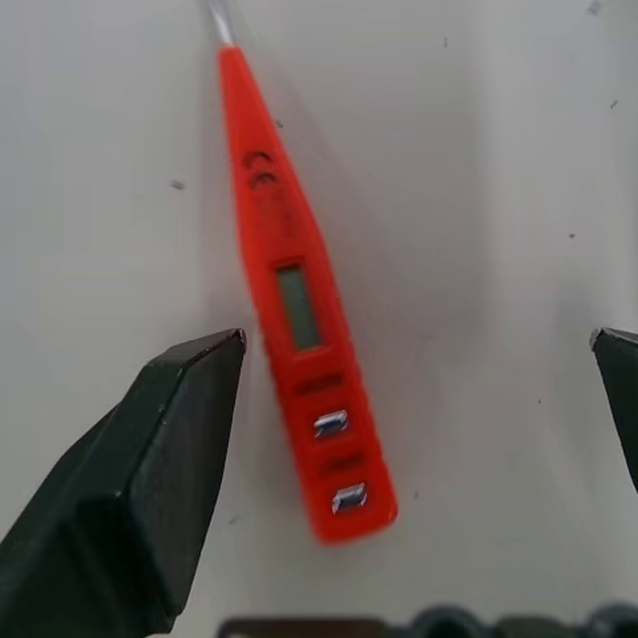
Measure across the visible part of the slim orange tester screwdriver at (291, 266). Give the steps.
True size ≈ 1.7 cm
Edge pixels: (247, 279), (326, 257)
Size in the image = √((326 − 247)² + (279 − 257)²) = 82 px
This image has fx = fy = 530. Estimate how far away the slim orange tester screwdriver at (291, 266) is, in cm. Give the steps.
Distance from the camera = focal length × true size ÷ size in the image = 530 × 1.7 ÷ 82 = 11.0 cm
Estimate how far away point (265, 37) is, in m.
0.122
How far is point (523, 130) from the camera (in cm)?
13.1
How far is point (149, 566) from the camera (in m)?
0.062
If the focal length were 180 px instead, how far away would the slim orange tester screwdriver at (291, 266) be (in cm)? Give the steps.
Distance from the camera = focal length × true size ÷ size in the image = 180 × 1.7 ÷ 82 = 3.7 cm
